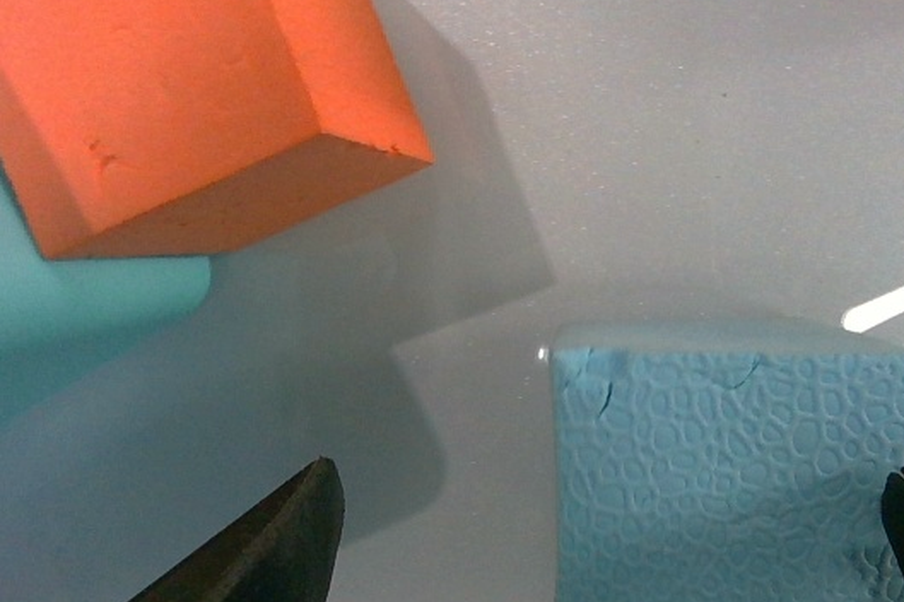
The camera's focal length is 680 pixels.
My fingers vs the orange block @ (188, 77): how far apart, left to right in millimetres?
Left: 68 mm
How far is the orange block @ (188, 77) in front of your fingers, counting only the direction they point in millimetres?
42 mm
